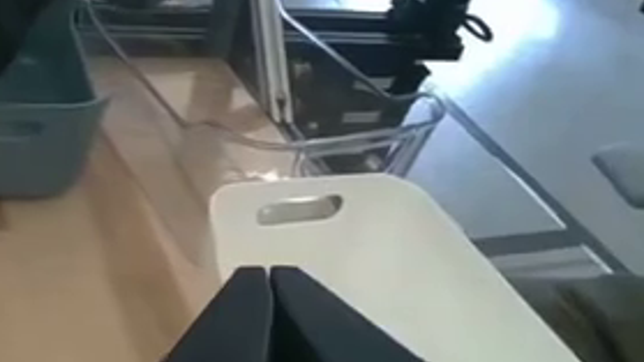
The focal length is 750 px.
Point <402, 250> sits 45 centimeters from the camera.
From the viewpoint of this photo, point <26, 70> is 56 centimeters away.
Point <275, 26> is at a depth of 64 centimeters.
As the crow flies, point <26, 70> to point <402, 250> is 33 centimeters.
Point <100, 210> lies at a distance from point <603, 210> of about 219 centimeters.
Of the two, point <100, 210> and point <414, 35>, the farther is point <414, 35>.
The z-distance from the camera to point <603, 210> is 243 centimeters.
